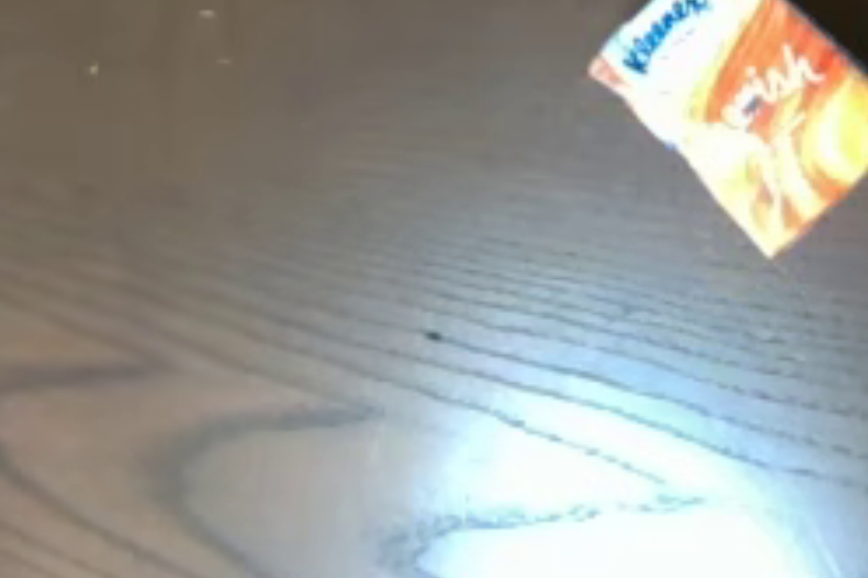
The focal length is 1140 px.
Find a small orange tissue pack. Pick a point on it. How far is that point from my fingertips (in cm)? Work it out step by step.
Where the fingertips would meet: pixel (456, 549), depth ≈ 9.5 cm
Small orange tissue pack: pixel (729, 71), depth ≈ 29.5 cm
Ahead = object depth − fingertip depth = 29.5 − 9.5 = 20.0 cm
Right of the fingertips ≈ 7.1 cm
Down from the fingertips ≈ -5.0 cm
Total distance = √(ahead² + right² + down²) = √(20.0² + 7.1² + (-5.0)²) = 21.8 cm
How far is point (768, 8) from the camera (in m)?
0.293
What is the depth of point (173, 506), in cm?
41.3
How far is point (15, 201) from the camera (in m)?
0.431
